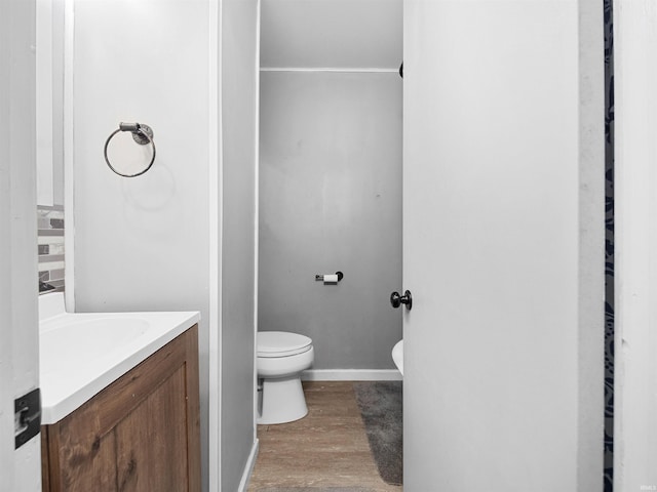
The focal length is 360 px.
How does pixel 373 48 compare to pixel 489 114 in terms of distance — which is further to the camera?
pixel 373 48

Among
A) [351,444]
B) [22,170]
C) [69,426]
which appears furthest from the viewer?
[351,444]

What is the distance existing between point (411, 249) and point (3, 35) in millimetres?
992

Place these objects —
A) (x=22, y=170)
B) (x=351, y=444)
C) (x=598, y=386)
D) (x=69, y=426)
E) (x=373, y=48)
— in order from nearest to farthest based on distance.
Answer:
(x=22, y=170), (x=598, y=386), (x=69, y=426), (x=351, y=444), (x=373, y=48)

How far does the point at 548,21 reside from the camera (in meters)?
0.47

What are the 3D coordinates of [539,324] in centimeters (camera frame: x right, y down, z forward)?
(30, 11, 50)

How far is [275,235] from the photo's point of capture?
2.76 m

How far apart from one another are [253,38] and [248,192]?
755 mm

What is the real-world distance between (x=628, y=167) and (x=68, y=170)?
1457 millimetres

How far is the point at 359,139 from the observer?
2771 millimetres

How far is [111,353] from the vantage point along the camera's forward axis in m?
0.75

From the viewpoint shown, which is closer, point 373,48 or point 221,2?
point 221,2

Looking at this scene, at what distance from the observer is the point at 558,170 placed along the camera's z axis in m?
0.46

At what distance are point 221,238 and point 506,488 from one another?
40.4 inches

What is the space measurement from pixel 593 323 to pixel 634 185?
0.54 feet

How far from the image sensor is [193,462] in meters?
1.04

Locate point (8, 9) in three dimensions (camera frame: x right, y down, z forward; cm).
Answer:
(-29, -21, 33)

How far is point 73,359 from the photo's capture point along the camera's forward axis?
96 centimetres

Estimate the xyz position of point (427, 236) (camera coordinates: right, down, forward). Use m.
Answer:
(0.27, -0.03, 0.96)

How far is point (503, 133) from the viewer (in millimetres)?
592

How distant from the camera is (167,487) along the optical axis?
89 centimetres

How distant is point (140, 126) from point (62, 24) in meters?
0.43

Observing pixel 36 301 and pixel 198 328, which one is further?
pixel 198 328
